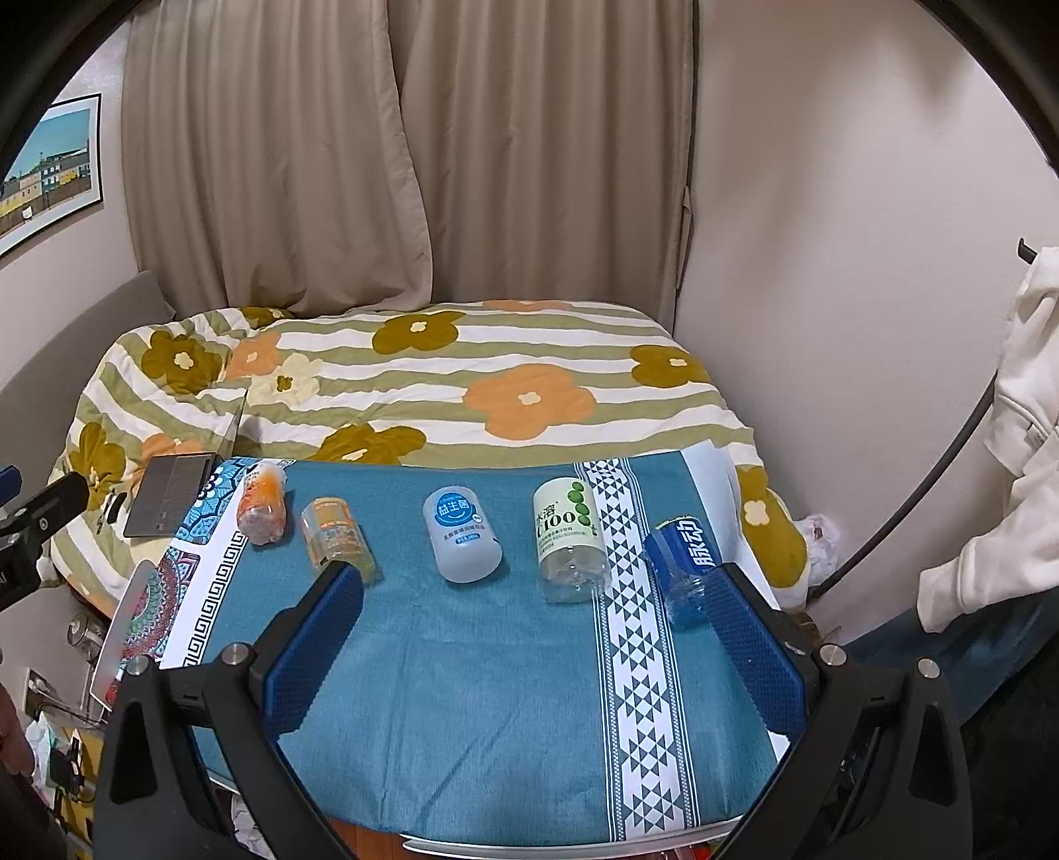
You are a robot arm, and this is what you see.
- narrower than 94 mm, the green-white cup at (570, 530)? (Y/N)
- Y
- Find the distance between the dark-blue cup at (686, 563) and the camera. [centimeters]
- Estimated at 32 cm.
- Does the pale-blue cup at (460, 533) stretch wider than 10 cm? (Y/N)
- N
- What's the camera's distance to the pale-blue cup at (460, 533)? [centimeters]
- It's about 35 cm away.
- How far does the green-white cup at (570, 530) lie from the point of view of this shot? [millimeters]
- 348 mm.
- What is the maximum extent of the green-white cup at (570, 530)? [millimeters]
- around 120 mm
